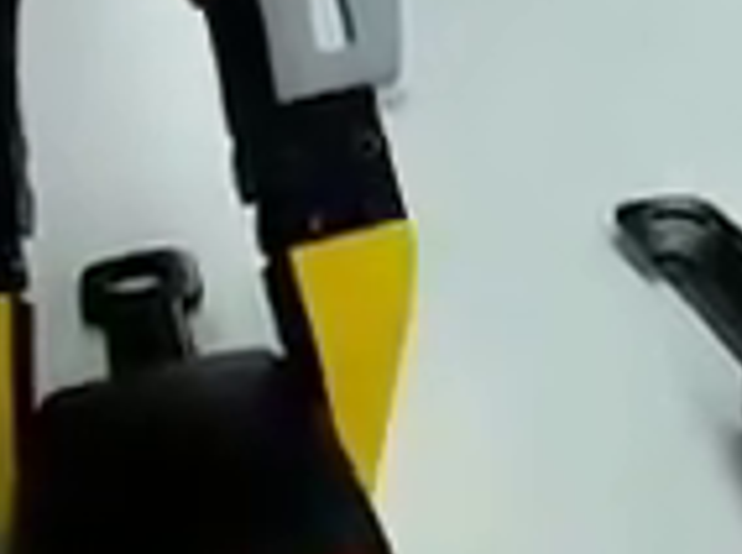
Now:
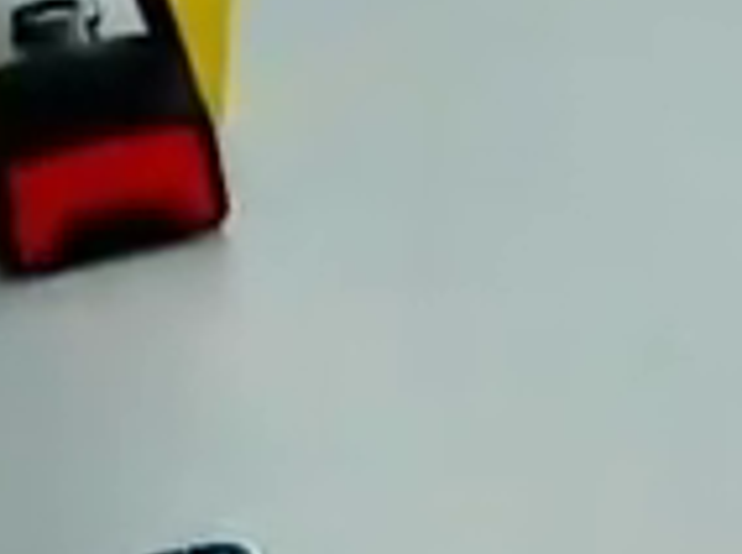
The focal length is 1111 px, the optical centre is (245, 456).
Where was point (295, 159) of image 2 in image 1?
out of view
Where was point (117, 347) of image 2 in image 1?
out of view
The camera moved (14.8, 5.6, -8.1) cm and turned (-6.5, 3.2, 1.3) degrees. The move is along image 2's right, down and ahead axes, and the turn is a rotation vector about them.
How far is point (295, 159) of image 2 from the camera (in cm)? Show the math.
Match in image 1: out of view, so can't triangulate
Depth ≈ 26.1 cm
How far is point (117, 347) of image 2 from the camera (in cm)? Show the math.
Match in image 1: out of view, so can't triangulate
Depth ≈ 21.5 cm
